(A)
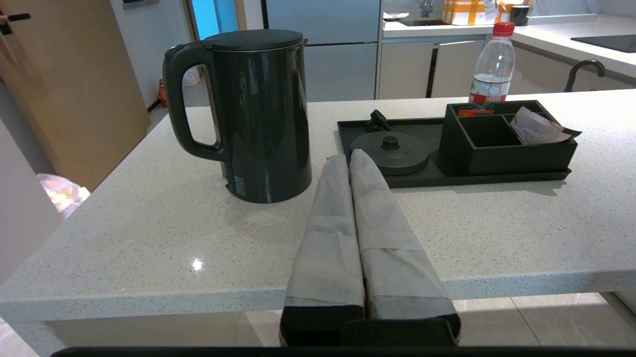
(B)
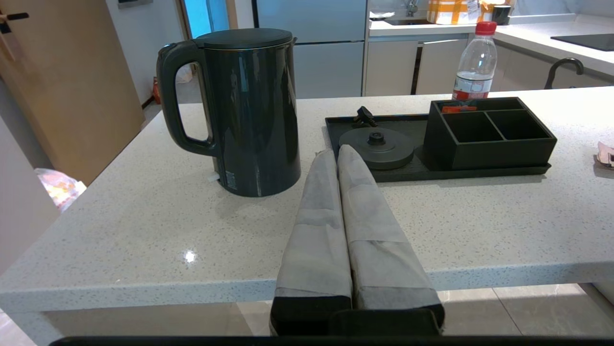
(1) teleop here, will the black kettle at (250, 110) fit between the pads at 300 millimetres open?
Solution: Yes
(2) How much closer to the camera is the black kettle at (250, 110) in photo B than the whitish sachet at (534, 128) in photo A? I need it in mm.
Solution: 86 millimetres
